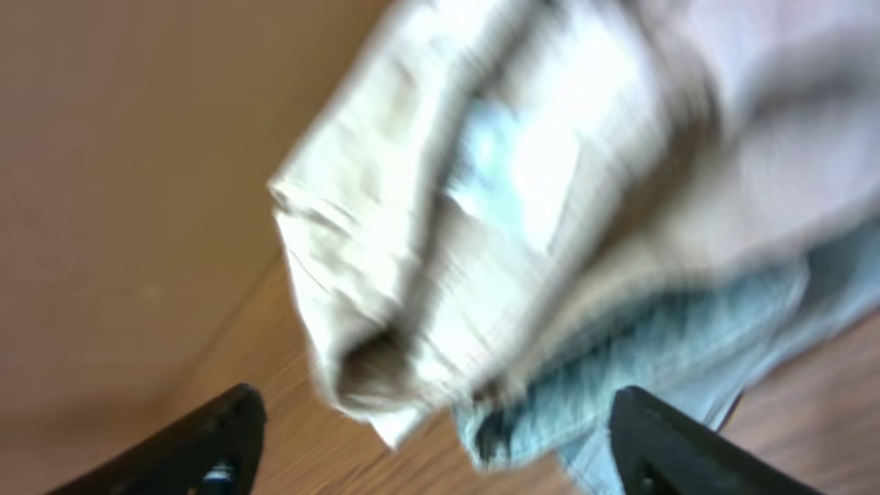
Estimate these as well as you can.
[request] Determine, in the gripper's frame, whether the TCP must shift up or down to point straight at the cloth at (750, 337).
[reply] down
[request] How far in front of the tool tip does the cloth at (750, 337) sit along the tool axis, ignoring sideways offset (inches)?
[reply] 3.6 inches
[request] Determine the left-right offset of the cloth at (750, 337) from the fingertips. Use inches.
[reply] 5.5 inches to the right
